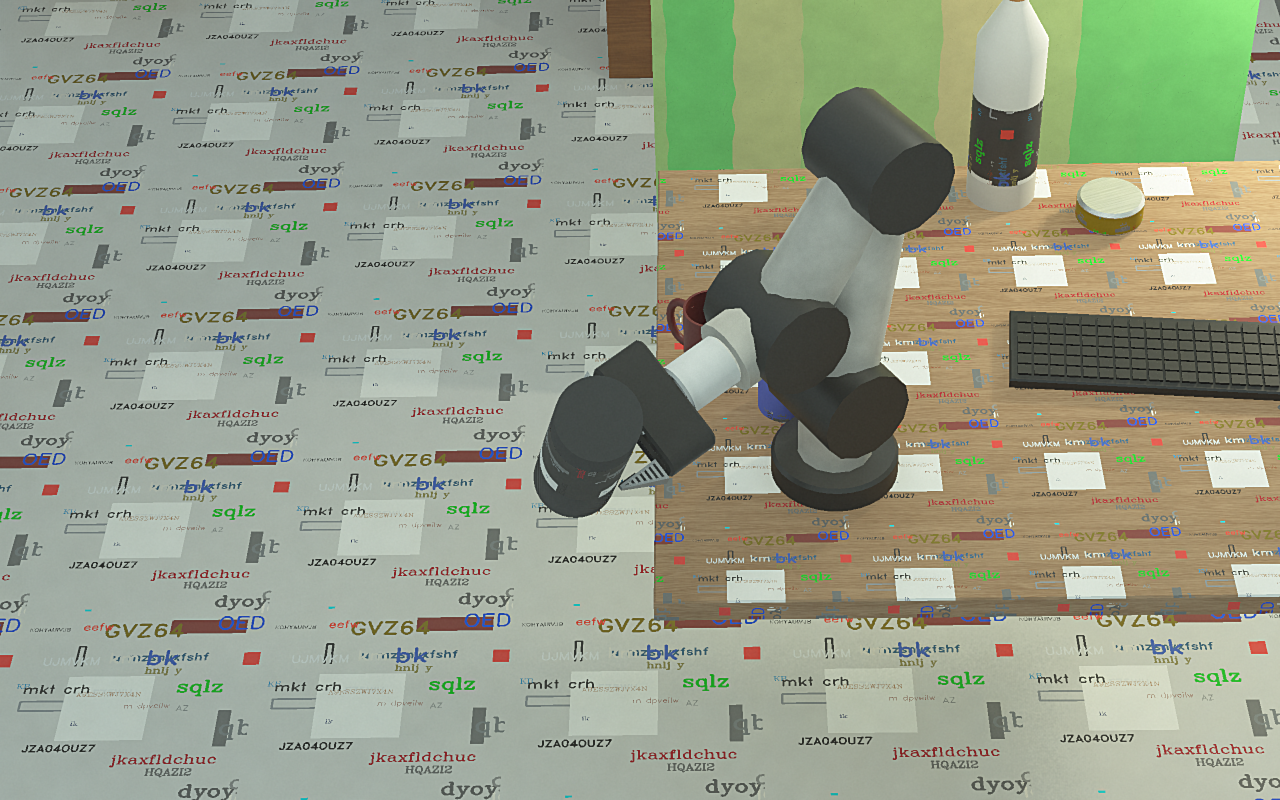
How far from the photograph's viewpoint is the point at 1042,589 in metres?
2.681

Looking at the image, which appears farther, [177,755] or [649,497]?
[649,497]

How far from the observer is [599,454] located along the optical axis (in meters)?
2.431

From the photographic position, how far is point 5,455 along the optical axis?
3.857 metres

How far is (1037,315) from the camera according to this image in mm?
3001

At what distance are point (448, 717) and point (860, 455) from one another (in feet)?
3.052

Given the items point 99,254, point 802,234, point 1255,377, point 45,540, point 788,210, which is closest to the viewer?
point 802,234

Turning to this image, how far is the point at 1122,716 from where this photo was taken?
3394 millimetres

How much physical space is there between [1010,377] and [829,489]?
306 millimetres

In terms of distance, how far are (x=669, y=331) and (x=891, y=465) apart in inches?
14.84

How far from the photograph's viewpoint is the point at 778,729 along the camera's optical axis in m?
3.394

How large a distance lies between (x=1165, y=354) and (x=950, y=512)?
367mm

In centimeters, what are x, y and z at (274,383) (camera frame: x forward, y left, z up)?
(396.7, 58.2, 2.6)

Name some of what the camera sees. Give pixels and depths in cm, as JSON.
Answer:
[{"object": "bottle", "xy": [587, 445], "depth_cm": 243.2}, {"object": "keyboard", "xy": [1144, 355], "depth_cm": 294.0}]

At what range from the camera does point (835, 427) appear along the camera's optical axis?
2690 millimetres

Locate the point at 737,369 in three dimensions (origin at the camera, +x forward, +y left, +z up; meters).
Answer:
(2.617, -0.102, 0.032)

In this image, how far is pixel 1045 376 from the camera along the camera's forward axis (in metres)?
2.921

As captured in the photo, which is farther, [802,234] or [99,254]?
[99,254]
